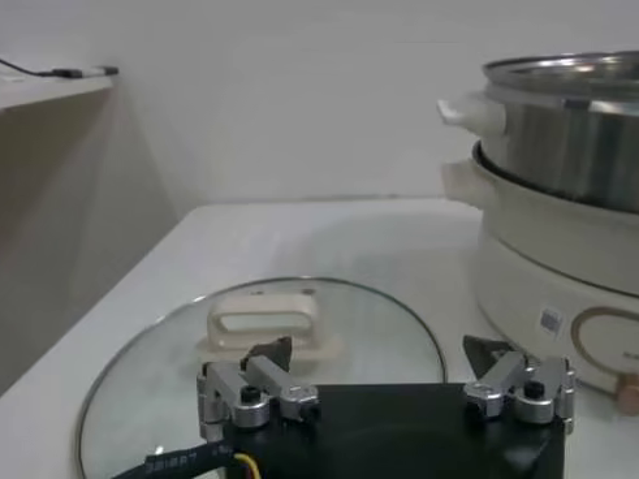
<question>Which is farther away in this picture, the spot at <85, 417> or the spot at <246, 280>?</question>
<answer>the spot at <246, 280></answer>
